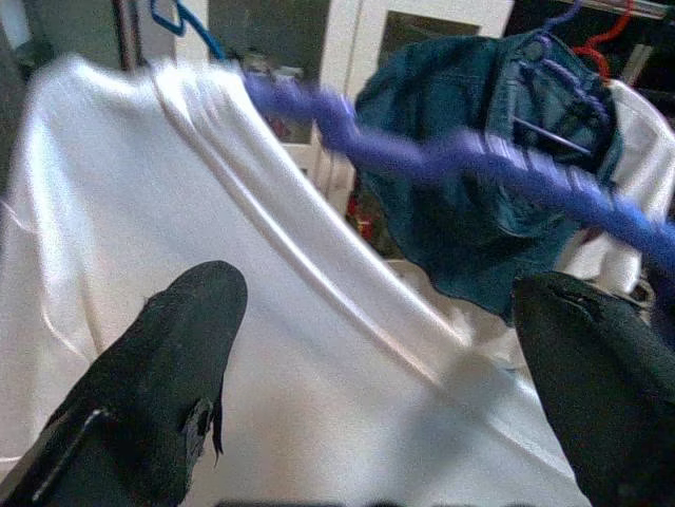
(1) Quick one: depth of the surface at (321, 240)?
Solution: about 14.1 centimeters
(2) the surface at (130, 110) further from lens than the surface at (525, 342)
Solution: yep
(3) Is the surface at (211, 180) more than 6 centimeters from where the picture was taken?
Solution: yep
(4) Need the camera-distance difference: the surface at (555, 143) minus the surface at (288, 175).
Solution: about 43.5 centimeters
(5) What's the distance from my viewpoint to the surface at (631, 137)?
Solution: about 56.7 centimeters
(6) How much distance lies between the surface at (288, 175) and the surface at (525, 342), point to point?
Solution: about 8.5 centimeters
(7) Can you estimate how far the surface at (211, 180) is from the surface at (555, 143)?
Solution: about 55.9 centimeters
